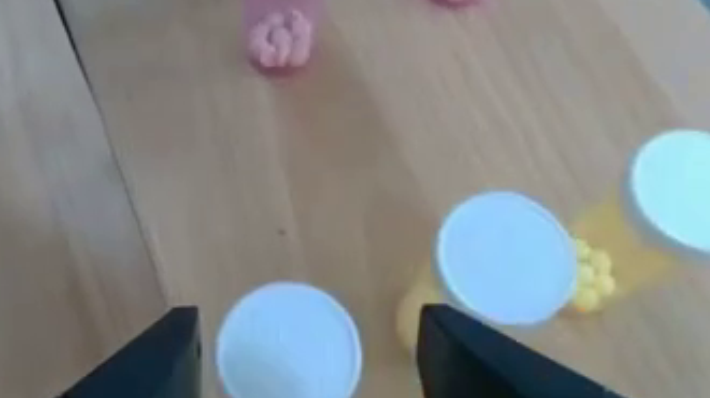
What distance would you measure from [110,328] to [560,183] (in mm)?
217

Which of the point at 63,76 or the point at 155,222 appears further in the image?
the point at 63,76

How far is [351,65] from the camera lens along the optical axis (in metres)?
0.222

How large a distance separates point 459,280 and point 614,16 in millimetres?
146

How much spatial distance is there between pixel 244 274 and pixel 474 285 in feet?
0.261

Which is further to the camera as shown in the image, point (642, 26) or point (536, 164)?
point (642, 26)

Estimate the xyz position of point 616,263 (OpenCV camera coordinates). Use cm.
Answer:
(5.8, 1.5, 16.7)

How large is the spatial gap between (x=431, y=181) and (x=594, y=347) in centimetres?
6.3

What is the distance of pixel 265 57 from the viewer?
0.215m

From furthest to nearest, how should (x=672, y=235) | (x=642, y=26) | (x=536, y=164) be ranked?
1. (x=642, y=26)
2. (x=536, y=164)
3. (x=672, y=235)

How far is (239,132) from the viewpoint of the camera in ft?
0.684

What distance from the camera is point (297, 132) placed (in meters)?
0.211

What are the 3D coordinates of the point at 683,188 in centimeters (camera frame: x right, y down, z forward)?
(6.1, -0.2, 14.2)

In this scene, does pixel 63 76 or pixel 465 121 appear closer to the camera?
pixel 465 121

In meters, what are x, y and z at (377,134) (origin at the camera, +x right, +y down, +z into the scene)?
(0.006, -0.019, 0.214)

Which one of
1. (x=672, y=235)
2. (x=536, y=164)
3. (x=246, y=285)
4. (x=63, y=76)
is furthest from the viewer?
(x=63, y=76)

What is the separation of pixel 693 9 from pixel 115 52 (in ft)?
0.618

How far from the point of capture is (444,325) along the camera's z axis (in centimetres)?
9.9

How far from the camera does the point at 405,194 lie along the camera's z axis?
207 mm

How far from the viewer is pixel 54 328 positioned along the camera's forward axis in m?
0.319

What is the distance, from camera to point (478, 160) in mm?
215

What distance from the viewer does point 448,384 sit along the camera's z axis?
0.312ft

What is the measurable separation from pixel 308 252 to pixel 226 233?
0.078 ft
